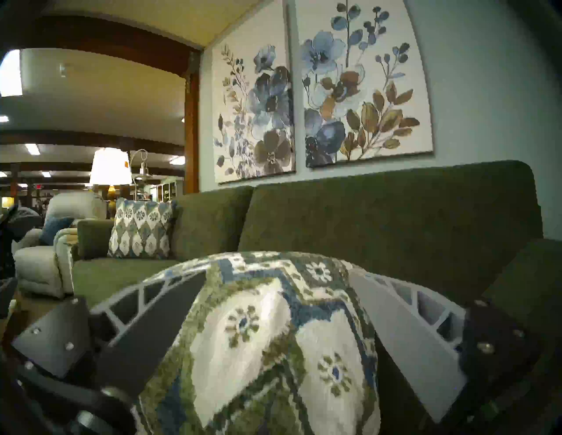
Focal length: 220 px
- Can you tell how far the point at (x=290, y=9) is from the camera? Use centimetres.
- 116.3 centimetres
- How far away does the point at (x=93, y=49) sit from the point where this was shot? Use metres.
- 1.314 metres
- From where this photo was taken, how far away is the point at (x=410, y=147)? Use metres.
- 0.828 metres
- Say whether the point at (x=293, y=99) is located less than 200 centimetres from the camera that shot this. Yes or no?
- yes
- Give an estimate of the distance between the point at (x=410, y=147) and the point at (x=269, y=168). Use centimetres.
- 79.8 centimetres
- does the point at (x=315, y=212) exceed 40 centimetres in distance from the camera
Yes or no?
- yes
